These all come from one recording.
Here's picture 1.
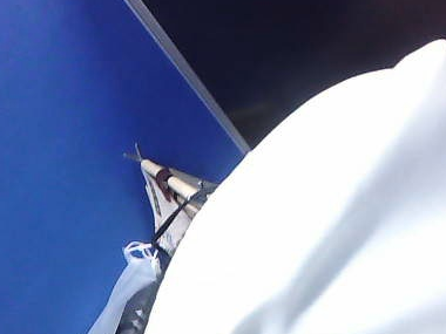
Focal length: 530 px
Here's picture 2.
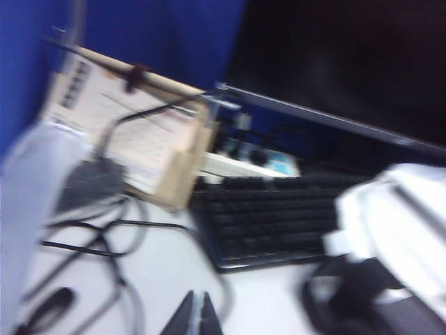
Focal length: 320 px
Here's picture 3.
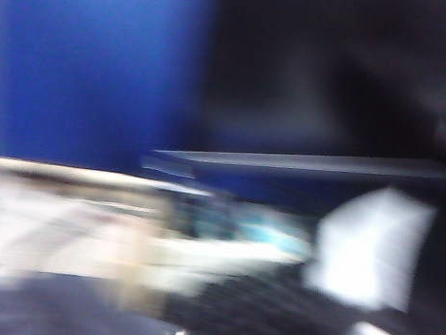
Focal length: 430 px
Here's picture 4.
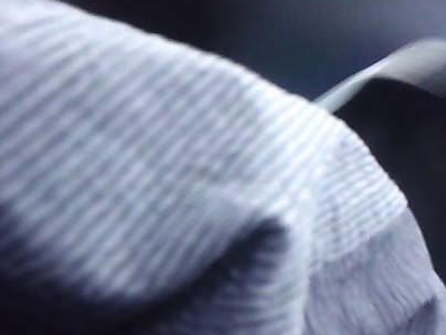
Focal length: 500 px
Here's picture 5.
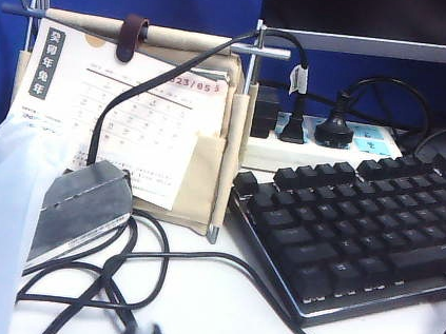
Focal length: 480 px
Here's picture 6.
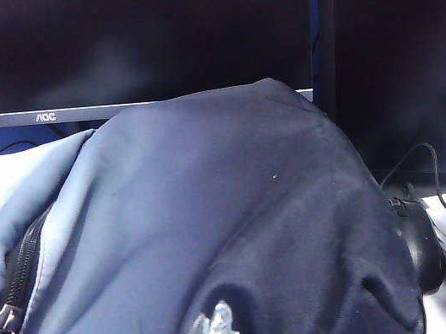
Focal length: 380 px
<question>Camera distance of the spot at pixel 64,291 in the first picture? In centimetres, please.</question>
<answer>64.3</answer>
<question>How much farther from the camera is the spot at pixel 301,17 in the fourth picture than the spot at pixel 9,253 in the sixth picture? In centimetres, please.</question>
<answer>21.9</answer>
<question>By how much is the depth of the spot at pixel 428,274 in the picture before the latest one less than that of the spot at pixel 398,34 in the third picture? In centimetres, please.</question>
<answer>8.1</answer>
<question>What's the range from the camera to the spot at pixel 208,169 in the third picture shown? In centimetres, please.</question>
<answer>46.8</answer>
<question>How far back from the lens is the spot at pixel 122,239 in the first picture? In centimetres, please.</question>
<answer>69.4</answer>
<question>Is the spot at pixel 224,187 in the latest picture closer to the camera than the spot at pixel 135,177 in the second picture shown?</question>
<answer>yes</answer>
